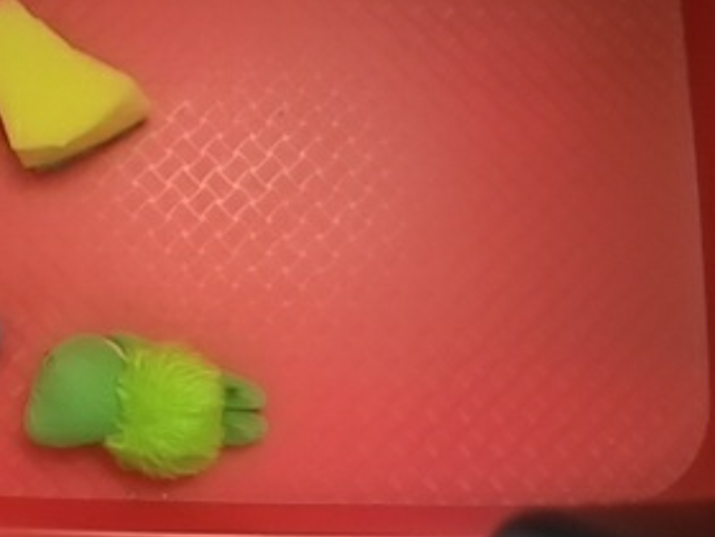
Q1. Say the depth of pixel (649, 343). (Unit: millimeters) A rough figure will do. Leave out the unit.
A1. 321

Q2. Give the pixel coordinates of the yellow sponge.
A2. (44, 93)

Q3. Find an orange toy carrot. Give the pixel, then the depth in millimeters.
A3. Orange toy carrot not visible.

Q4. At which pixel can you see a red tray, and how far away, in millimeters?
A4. (460, 54), 317mm

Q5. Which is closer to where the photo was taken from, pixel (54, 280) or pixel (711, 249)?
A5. pixel (54, 280)

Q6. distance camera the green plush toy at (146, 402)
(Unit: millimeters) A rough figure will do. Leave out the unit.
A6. 248

